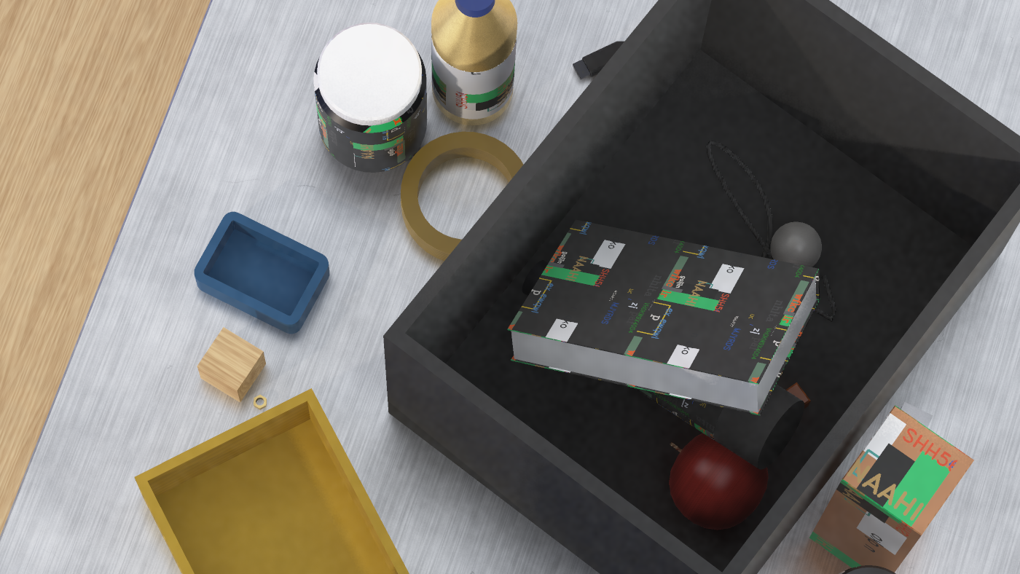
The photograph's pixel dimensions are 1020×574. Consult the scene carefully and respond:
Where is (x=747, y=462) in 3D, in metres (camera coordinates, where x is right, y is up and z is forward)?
(0.177, -0.131, 2.260)

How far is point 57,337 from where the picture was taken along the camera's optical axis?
3.141m

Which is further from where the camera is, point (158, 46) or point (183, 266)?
point (158, 46)

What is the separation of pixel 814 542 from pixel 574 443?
0.198 metres

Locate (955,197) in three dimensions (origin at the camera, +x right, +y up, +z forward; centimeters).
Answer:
(34.2, 6.9, 232.8)

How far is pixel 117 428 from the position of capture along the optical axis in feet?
7.654

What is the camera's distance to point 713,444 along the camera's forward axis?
2.264 m

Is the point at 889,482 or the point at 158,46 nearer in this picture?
the point at 889,482

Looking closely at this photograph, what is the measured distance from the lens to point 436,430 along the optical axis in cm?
227.6

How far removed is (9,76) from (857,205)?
1167 mm

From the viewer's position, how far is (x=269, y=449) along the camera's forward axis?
232.8cm

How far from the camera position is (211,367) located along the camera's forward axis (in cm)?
231.1

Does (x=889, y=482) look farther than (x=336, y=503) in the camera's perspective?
No

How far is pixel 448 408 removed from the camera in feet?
7.165

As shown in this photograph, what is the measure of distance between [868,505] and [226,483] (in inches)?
19.81

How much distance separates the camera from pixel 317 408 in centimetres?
228.0

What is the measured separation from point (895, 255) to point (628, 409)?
24.7cm
